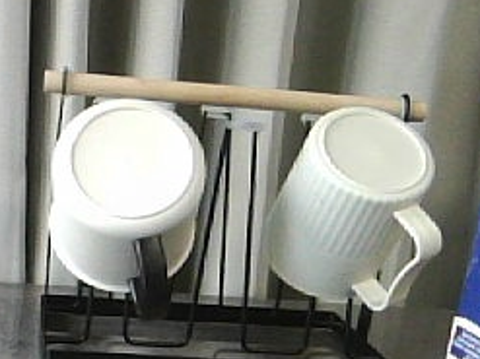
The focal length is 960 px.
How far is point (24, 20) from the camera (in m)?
0.710
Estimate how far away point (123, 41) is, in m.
0.737
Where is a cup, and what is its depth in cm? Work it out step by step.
Position in the image: (362, 171)
Edges: (321, 297), (407, 125)
Size in the image = sqrt((407 - 321)^2 + (297 - 125)^2) = 192 px
True size ≈ 11.4 cm
Depth = focal length * true size / size in the image = 960 * 11.4 / 192 = 57.0 cm
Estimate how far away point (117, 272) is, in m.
0.556
